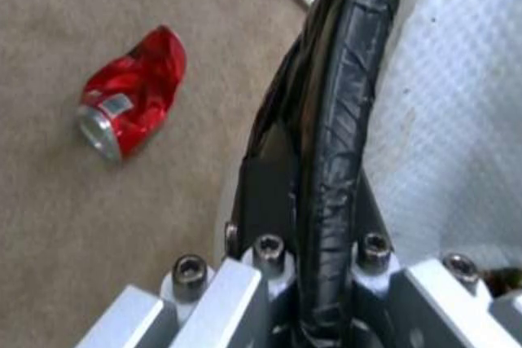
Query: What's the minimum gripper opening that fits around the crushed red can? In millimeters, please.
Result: 78
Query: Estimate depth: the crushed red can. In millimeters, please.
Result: 404
